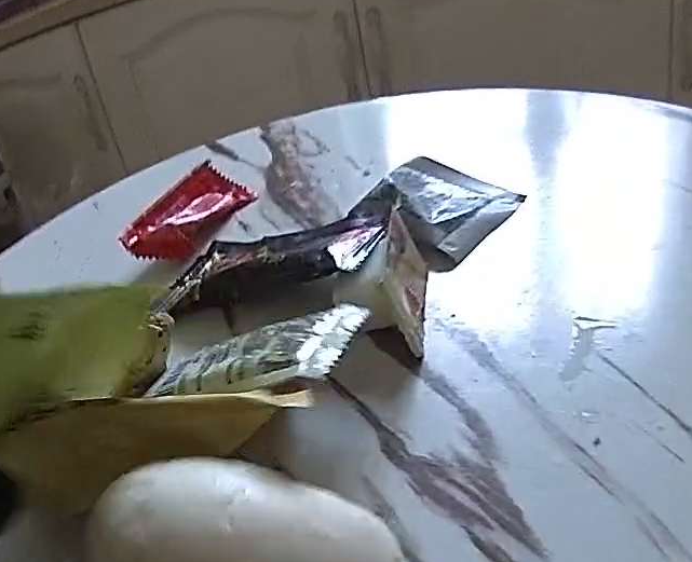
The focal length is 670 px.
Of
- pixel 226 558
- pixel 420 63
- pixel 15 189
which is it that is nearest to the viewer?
pixel 226 558

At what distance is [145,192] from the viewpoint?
358 millimetres

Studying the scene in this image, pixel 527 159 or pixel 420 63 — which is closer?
pixel 527 159

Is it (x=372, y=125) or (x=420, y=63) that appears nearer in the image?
(x=372, y=125)

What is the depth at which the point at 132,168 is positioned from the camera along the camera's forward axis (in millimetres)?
1008

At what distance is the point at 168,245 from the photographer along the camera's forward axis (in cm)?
27.9

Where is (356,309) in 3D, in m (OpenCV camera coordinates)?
(0.003, 0.008, 0.194)

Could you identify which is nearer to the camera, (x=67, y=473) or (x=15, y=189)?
(x=67, y=473)

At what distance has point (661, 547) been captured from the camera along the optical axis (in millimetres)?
130

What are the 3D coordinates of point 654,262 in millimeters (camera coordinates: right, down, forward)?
(107, -10, 218)

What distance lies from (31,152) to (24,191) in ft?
0.212

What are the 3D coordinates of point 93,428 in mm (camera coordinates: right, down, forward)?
(-60, 32, 146)

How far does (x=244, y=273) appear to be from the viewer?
233 mm

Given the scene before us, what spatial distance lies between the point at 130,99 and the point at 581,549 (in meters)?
0.952

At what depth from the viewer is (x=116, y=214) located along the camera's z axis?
34.3cm

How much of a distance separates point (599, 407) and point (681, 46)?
78.0cm

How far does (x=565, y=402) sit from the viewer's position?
17.3 cm

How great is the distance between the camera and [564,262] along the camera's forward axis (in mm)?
226

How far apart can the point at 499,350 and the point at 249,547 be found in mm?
107

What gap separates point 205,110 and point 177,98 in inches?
1.83

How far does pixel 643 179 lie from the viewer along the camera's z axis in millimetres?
267

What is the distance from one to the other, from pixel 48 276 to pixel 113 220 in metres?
0.048

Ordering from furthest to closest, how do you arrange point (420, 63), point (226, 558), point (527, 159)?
point (420, 63) > point (527, 159) > point (226, 558)
